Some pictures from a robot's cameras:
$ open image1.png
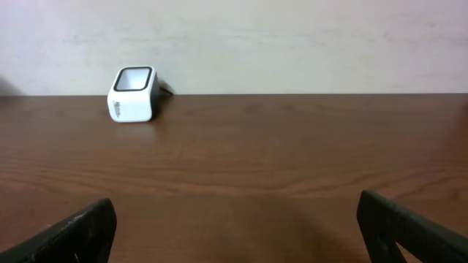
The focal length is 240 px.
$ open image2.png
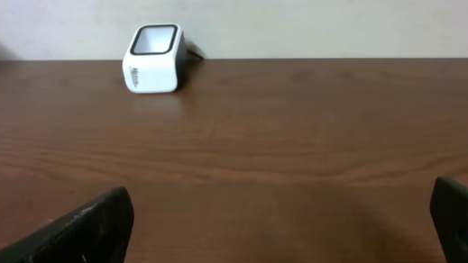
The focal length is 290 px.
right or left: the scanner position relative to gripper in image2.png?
Left.

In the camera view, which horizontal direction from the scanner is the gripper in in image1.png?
Right.

